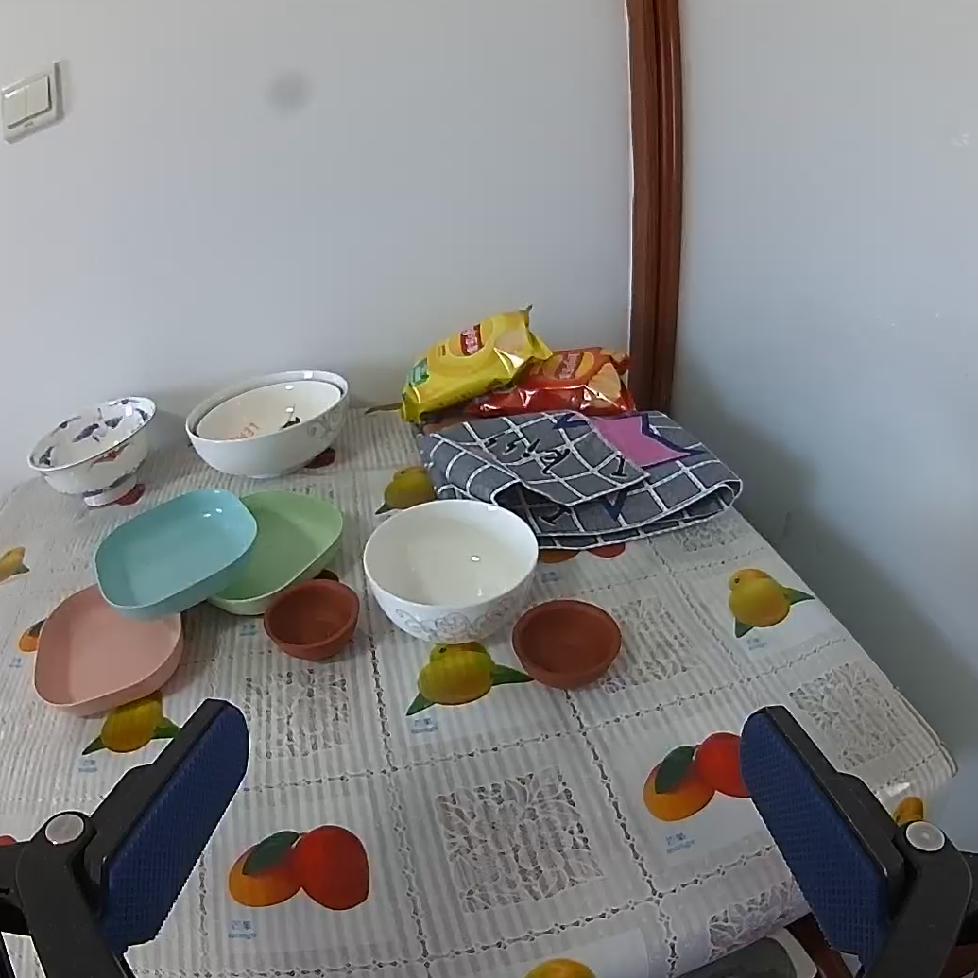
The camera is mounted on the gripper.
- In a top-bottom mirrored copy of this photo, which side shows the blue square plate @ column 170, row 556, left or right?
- Left
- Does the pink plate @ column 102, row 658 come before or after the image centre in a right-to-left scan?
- After
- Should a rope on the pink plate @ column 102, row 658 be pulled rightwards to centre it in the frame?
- Yes
